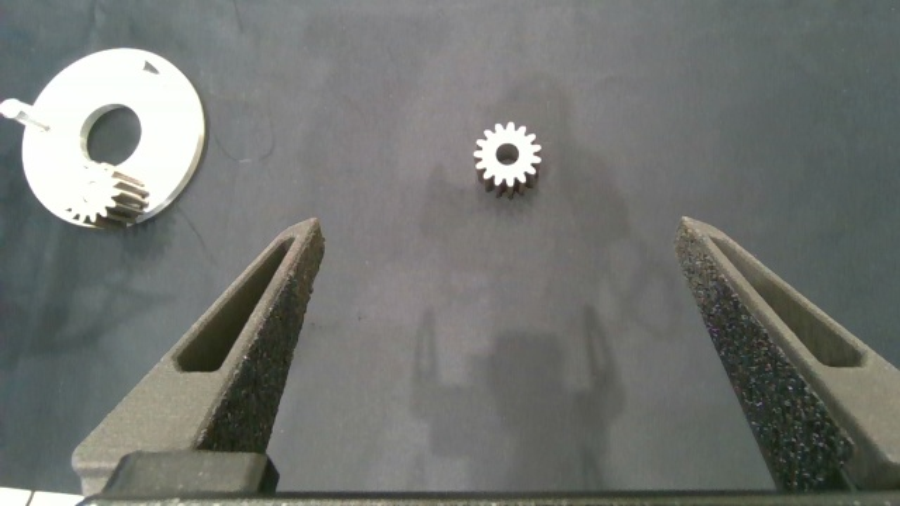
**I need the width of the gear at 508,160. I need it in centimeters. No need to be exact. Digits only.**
4

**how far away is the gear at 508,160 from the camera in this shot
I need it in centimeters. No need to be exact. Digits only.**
30

